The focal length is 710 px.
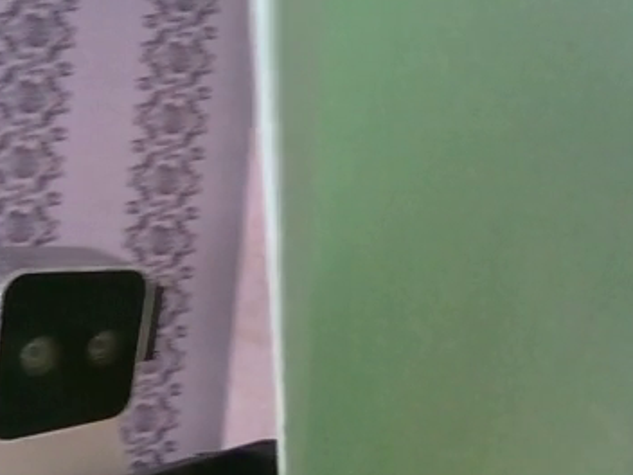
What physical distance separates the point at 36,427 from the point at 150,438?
0.55 meters

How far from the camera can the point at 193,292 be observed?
0.68 m

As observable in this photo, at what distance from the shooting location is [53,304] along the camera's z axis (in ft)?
0.50

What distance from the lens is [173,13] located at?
0.66 metres

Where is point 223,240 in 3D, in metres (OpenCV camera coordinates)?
(-0.089, 0.003, 0.678)

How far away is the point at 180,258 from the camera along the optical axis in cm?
67.2

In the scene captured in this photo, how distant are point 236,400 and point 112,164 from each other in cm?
24.1

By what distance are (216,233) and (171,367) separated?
0.14 m

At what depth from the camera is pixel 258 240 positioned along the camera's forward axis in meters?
0.61

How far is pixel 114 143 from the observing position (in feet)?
2.11

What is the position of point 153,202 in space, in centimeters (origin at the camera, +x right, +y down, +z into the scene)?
(-15.2, -3.2, 65.9)

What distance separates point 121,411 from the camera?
0.17m

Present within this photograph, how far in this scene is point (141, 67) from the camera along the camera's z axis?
648mm

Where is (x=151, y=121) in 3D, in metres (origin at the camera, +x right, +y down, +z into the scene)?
(-0.152, -0.106, 0.654)

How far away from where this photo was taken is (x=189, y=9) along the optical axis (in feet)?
2.17

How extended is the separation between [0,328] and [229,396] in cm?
51.2
